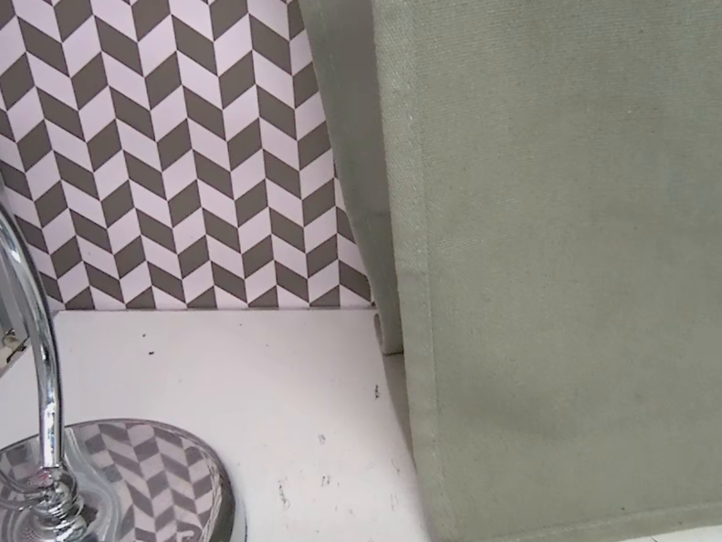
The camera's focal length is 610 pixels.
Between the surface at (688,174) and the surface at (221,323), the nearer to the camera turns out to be the surface at (688,174).
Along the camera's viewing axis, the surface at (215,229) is 496 mm out.
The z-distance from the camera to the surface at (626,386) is 275 mm.
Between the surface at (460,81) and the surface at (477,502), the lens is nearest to the surface at (460,81).
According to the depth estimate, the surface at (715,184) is 247 mm from the camera.
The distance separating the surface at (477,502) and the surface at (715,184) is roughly 161 mm.
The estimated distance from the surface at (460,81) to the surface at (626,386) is 148 mm.
